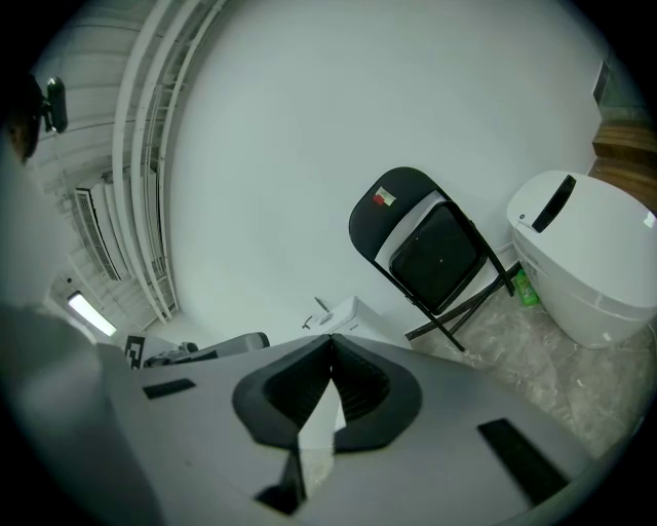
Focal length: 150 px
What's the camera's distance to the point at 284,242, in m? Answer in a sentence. The depth is 0.992 m.
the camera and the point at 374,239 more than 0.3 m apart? Yes
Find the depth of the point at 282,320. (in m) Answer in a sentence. That's 1.374 m.
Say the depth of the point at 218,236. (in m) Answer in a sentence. That's 1.150 m.
